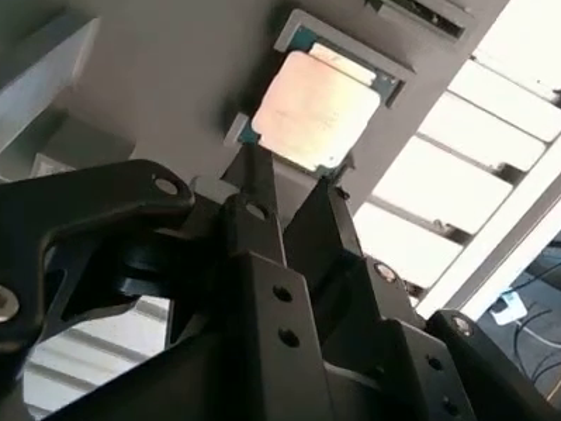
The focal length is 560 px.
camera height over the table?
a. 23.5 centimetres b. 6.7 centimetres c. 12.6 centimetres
a. 23.5 centimetres
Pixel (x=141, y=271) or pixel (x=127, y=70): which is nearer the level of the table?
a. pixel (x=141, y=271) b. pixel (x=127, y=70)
b. pixel (x=127, y=70)
